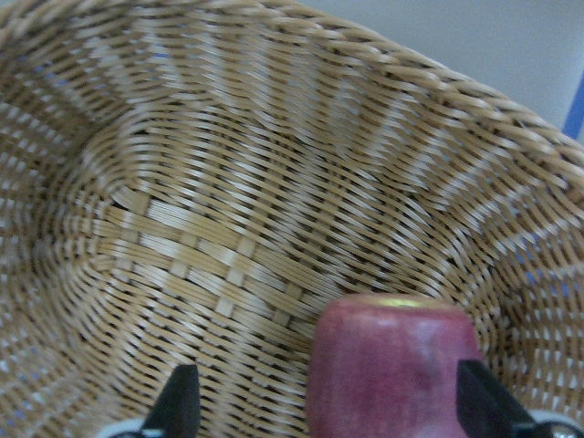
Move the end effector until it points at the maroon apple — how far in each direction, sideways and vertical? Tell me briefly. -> Move the gripper 2.6 centimetres to the right and 0.3 centimetres up.
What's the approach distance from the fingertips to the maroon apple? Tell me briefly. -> Something like 1.2 centimetres.
